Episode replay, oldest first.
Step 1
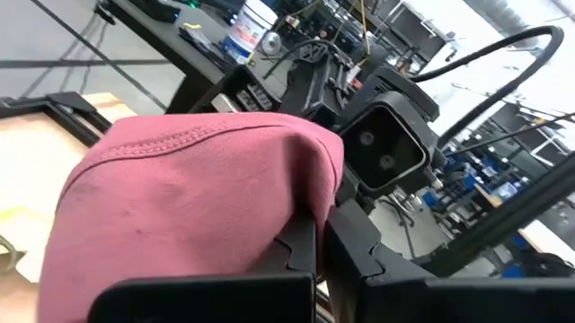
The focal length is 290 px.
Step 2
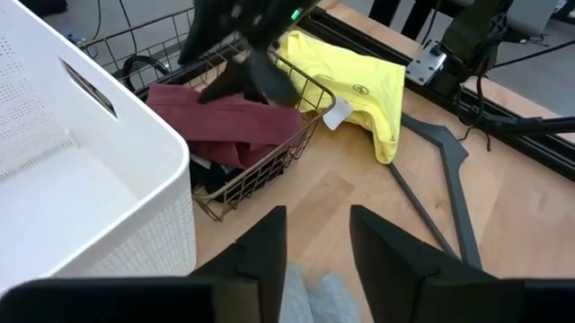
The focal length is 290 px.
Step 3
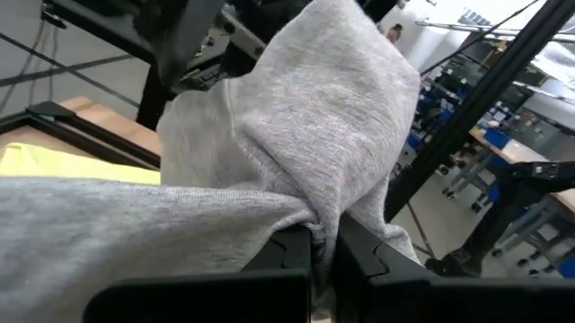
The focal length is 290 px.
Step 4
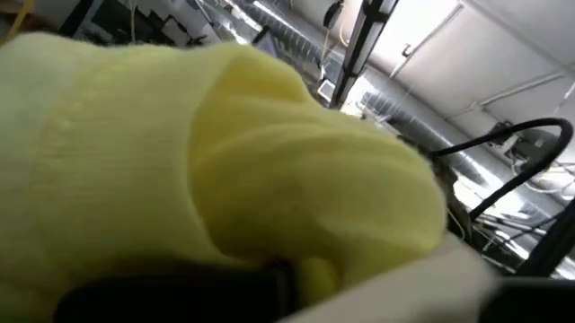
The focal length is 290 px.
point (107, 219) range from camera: 2.3 inches
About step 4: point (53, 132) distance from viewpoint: 2.4 inches
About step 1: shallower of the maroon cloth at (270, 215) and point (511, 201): the maroon cloth at (270, 215)
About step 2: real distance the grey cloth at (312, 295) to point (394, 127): 11.3 inches
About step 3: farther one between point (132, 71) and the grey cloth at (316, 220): point (132, 71)
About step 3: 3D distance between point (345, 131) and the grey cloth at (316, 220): 1.2 inches
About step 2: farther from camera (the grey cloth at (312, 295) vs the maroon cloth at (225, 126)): the maroon cloth
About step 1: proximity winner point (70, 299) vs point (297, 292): point (297, 292)
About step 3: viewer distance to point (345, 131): 3.8 inches
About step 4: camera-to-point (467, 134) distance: 128.1 inches
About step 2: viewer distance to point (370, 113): 17.7 inches
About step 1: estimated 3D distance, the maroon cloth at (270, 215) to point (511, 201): 19.6 inches
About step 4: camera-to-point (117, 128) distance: 2.4 inches
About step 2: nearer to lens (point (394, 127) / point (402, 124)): point (394, 127)
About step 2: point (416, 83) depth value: 23.3 inches
